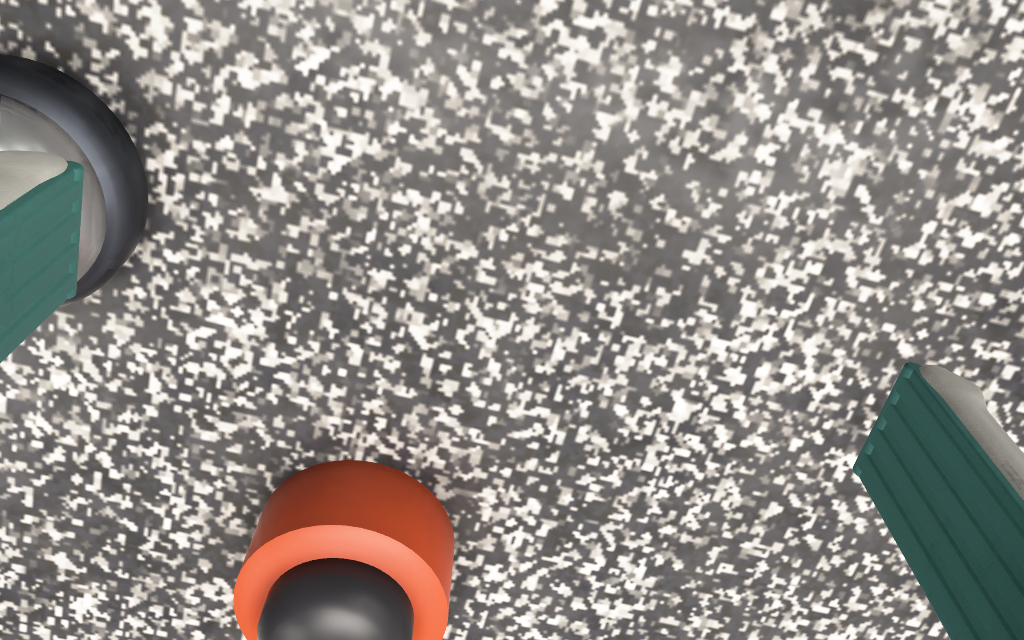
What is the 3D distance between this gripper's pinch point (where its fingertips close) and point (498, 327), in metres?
0.288

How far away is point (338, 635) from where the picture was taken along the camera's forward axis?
43.5 cm

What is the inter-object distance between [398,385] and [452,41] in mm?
167

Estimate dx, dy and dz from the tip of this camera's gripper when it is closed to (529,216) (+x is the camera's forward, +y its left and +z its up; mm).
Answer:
(263, -10, 47)

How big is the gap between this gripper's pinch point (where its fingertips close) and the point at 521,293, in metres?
0.280

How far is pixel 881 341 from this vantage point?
46.2 cm

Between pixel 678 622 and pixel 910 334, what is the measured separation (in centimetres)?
20.5

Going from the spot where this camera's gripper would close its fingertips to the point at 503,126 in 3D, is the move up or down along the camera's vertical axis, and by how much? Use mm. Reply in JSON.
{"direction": "up", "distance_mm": 84}

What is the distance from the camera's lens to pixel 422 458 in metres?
0.494

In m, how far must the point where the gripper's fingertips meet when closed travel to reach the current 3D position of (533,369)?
0.299

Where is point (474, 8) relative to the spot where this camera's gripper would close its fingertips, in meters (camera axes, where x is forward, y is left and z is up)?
(0.223, 0.013, 0.128)

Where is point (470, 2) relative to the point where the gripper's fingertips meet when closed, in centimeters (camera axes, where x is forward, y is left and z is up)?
(22.2, 1.4, 13.0)

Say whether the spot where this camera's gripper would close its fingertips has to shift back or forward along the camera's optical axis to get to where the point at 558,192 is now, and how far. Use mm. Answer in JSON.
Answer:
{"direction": "forward", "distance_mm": 258}

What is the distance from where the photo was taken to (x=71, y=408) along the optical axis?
0.482 metres

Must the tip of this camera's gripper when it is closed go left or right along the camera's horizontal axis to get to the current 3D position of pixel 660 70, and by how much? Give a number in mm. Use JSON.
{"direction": "right", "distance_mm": 65}

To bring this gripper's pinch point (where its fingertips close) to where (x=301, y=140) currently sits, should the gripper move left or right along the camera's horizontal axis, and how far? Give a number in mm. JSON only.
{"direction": "left", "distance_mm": 88}

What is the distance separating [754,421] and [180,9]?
12.71 inches

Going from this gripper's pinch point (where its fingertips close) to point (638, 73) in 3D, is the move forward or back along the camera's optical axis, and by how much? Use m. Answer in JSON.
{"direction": "forward", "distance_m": 0.234}

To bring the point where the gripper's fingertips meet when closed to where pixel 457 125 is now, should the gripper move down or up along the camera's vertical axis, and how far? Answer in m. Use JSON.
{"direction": "up", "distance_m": 0.084}

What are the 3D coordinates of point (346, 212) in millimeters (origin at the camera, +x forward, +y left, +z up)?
(435, 74, 48)
